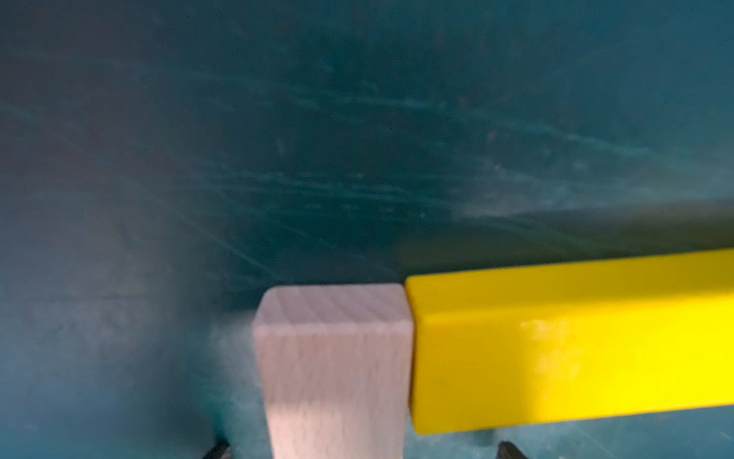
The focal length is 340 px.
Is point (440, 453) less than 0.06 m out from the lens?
No.

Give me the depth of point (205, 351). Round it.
Roughly 0.08 m.

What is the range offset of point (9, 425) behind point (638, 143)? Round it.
Roughly 0.02 m.

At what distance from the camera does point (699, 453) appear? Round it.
Roughly 0.11 m.

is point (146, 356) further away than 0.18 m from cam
No.

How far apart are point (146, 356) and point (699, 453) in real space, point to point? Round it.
Roughly 0.16 m.

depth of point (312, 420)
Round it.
Roughly 0.07 m.

